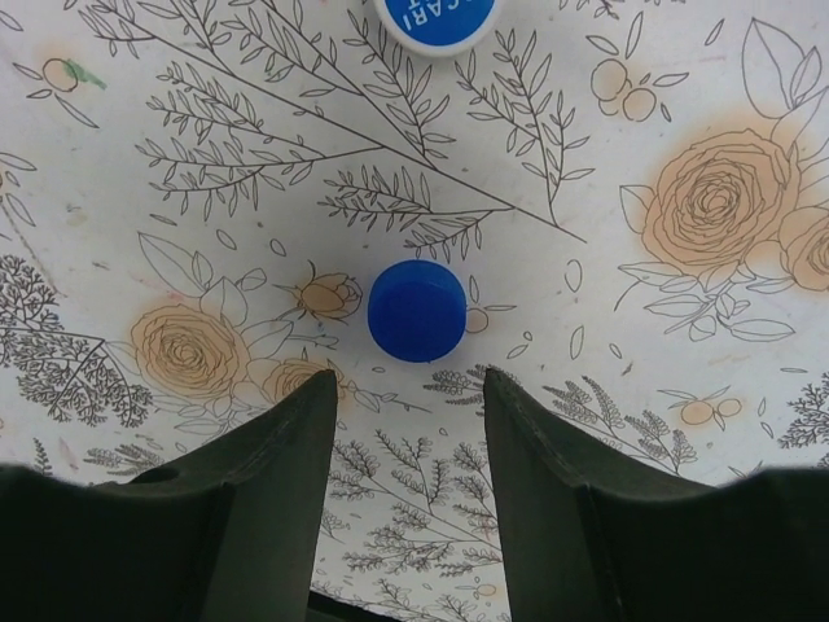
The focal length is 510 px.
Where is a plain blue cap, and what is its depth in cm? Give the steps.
Pixel: (416, 298)
Opposite edges: (417, 261), (417, 362)
Span in pixels = 362 - 261 = 101 px
Real span ≈ 3.0 cm
Distance from the camera = focal length · real span / span in pixels = 510 · 3.0 / 101 = 15.1 cm
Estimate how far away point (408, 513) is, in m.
0.213
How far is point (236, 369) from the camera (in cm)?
17.7
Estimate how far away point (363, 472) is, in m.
0.201
